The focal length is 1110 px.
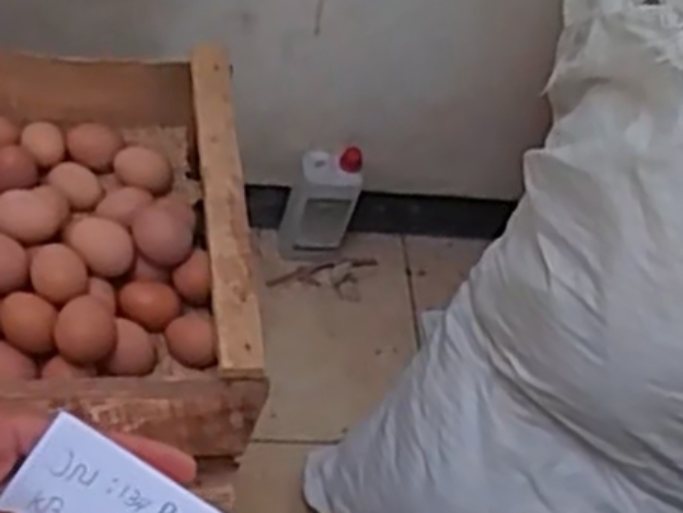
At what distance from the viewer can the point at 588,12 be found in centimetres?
118.1

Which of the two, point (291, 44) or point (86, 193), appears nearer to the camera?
point (86, 193)

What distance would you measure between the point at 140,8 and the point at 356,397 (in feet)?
2.063

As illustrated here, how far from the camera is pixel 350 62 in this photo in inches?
60.85

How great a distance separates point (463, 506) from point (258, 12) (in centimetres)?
69.1

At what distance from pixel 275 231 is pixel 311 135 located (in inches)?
7.74

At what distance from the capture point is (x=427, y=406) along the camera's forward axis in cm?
138.8

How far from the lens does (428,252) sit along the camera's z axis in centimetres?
190.3

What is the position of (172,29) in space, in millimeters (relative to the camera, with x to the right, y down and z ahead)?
(-223, -299, 1488)

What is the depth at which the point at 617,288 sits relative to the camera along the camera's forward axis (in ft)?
3.685

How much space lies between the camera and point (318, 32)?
1.491m

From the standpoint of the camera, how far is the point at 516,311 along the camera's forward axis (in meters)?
1.263

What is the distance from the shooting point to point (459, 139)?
170.5cm

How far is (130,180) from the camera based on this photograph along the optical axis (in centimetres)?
97.0

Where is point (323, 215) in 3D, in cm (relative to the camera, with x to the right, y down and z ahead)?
(-2.8, -6.4, 174.8)

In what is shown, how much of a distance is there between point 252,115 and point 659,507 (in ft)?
2.556

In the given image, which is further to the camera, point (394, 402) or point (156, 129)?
point (394, 402)

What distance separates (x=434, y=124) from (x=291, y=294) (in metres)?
0.348

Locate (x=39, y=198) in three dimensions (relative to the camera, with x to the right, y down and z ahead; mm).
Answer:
(-247, -47, 916)

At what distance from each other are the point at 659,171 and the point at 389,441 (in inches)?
21.75
